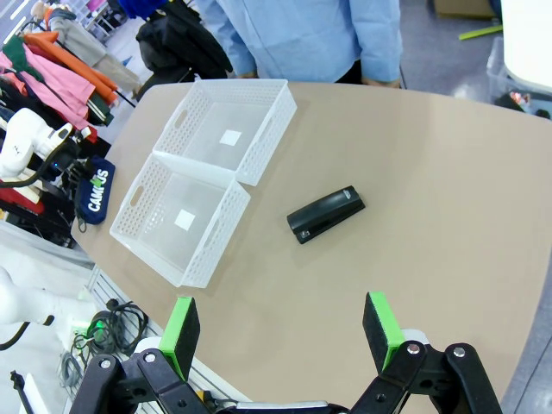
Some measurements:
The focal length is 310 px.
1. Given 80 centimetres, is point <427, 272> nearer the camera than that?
Yes.
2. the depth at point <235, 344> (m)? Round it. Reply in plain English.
The distance from the camera to point <235, 344> is 0.49 metres.
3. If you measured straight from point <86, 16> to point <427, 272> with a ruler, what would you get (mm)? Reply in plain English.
Point <427, 272> lies at a distance from point <86, 16> of about 6000 millimetres.
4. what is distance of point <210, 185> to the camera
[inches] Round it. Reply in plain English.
Point <210, 185> lies at roughly 26 inches from the camera.
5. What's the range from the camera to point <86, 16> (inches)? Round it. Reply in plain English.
Along the camera's viewing axis, point <86, 16> is 153 inches out.
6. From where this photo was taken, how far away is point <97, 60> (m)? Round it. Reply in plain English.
From the lens, point <97, 60> is about 2.55 metres away.
